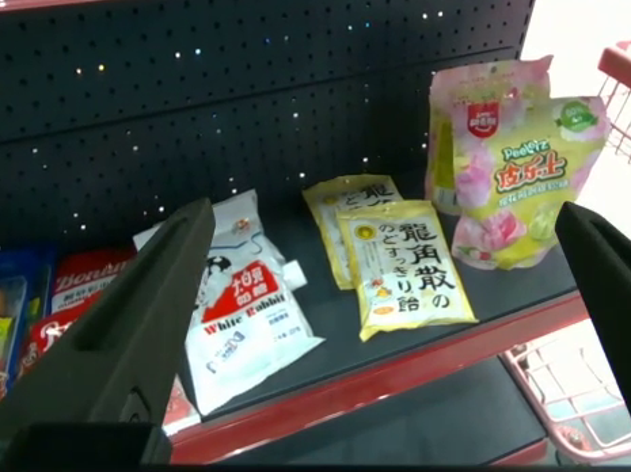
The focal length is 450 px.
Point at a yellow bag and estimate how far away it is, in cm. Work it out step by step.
Position in the image: (402, 266)
Endpoints: (353, 277), (450, 259)
Size in the image = sqrt((450 - 353)^2 + (277 - 259)^2) = 99 px
True size: about 12.2 cm
Distance from the camera = focal length * true size / size in the image = 450 * 12.2 / 99 = 55.5 cm
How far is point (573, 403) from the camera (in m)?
0.821
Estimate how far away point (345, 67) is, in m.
0.560
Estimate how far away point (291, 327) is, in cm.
47.3
